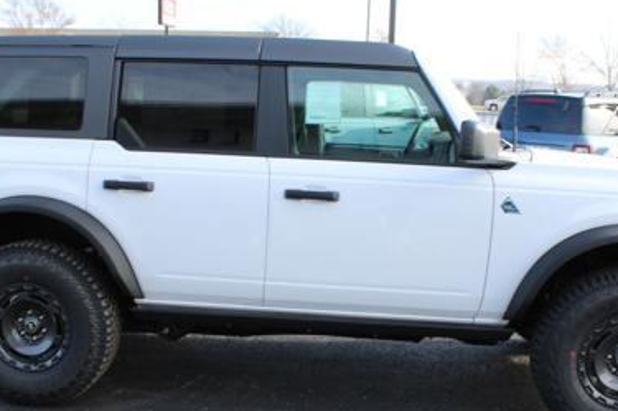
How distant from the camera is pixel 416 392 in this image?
4.92m

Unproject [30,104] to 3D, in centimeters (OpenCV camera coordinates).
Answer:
(-147, -53, 453)

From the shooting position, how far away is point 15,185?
4414 mm

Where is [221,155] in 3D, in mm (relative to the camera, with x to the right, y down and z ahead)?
(-442, -249, 4331)

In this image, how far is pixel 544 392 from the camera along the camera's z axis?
13.8 ft

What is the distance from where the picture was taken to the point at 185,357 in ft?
17.9

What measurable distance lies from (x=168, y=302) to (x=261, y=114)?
110 centimetres

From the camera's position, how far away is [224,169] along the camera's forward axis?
4.30 metres

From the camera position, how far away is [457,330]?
4.31 metres

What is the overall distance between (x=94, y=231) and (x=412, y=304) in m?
1.66

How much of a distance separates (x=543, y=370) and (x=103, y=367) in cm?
227

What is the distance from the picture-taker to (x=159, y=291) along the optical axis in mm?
4455

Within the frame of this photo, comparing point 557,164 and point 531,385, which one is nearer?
point 557,164

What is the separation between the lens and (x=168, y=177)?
4.33 m

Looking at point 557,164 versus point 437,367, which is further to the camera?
point 437,367

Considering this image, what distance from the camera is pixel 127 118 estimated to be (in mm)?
4438

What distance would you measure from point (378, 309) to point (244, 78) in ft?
4.46

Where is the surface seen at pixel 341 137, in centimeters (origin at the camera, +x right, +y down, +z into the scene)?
(17, -34, 432)

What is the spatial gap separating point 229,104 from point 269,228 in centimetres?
67

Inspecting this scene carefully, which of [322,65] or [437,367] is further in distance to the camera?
[437,367]

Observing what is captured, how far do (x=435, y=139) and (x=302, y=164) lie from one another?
0.68 meters
